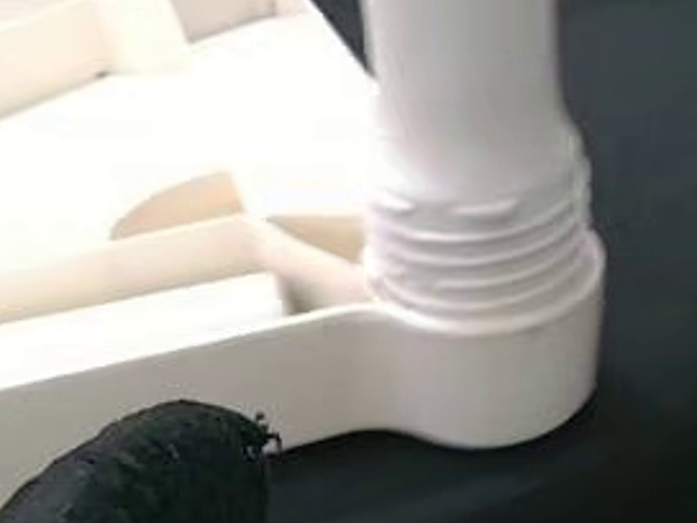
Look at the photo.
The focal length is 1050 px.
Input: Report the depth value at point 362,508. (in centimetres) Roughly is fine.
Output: 22 cm
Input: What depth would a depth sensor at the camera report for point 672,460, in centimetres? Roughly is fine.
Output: 24 cm
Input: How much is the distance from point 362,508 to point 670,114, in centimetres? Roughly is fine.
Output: 23 cm
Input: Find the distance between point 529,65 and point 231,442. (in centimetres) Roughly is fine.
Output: 14 cm
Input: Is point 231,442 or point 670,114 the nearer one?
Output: Point 231,442
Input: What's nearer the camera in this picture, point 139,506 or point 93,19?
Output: Point 139,506
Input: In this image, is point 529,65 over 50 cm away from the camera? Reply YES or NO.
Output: NO
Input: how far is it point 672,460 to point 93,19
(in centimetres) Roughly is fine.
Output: 33 cm
